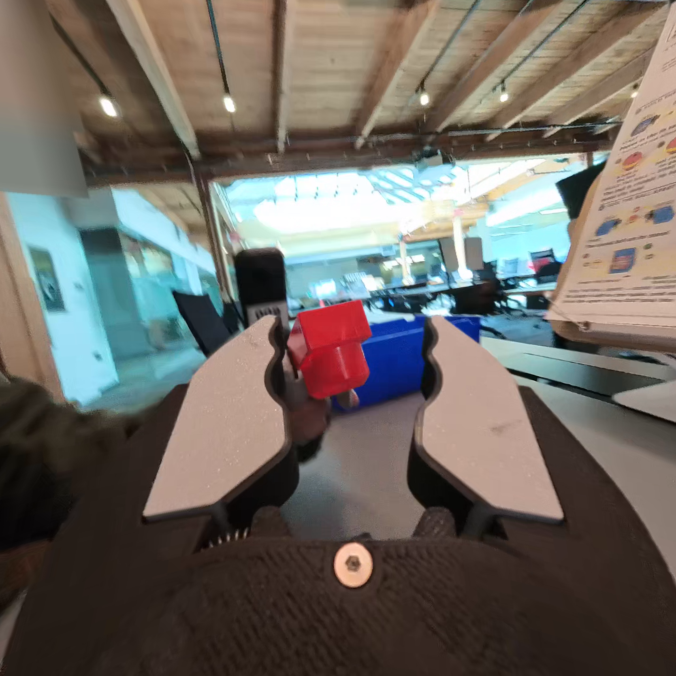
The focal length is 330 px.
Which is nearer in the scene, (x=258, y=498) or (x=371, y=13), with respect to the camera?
(x=258, y=498)

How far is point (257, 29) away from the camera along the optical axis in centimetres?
313.3

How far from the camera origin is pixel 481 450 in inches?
2.78

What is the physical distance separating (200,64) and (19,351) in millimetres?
4031

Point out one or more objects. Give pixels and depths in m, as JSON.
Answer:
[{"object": "grey counter", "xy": [651, 476], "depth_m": 0.247}, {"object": "red block", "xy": [329, 348], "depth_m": 0.151}, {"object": "blue bin", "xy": [393, 361], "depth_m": 0.501}]

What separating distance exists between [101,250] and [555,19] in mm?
6469

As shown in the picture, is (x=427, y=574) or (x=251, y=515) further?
(x=251, y=515)

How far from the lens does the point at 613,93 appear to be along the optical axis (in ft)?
15.248

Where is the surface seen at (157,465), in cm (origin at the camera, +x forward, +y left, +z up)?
(7.0, 3.7, -2.7)

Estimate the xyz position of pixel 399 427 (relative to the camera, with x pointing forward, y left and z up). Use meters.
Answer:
(0.411, -0.080, -0.115)

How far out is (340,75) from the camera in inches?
154.76

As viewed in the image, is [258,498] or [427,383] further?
[427,383]

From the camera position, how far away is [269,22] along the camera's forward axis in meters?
3.070

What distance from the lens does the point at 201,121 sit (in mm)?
4451

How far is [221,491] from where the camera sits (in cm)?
6.5

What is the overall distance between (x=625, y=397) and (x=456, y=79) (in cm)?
547.9

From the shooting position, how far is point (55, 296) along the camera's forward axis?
414.3cm

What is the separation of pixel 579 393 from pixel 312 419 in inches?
14.97
